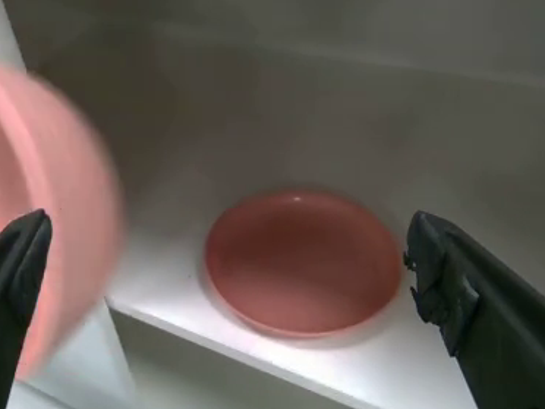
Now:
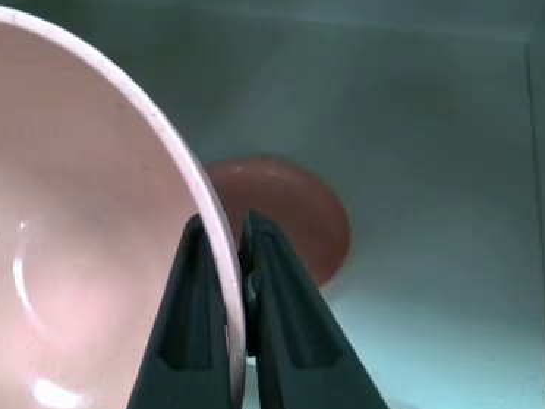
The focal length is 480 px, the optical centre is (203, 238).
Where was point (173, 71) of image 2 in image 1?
[237, 101]
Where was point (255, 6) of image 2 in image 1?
[317, 45]
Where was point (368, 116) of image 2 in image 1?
[424, 156]
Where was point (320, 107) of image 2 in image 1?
[377, 145]
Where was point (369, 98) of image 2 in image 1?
[426, 139]
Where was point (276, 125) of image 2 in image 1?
[333, 159]
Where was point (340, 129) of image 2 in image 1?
[396, 167]
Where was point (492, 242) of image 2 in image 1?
out of view
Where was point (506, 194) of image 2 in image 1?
out of view
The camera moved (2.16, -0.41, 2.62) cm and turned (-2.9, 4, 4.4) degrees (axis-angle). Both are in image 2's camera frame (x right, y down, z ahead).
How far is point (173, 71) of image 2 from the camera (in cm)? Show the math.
Same point in image 1: (237, 101)
Lens distortion: small
Without the rotation = (237, 101) rotated by (2.9, -4, -4.4) degrees = (192, 74)
Disparity in x = 192 − 173 = 19 px
Pixels from centre = 192 − 203 = -11 px
Depth = (focal length × move right − pixels from centre × move ahead) / disparity = (480 × 2.16 − (-11) × 2.62) / 19 = (1036.8 − (-28.82)) / 19 = 1065.62 / 19 = 56.1 cm
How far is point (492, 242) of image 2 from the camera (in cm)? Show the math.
Same point in image 1: out of view, so can't triangulate
Depth ≈ 37.3 cm
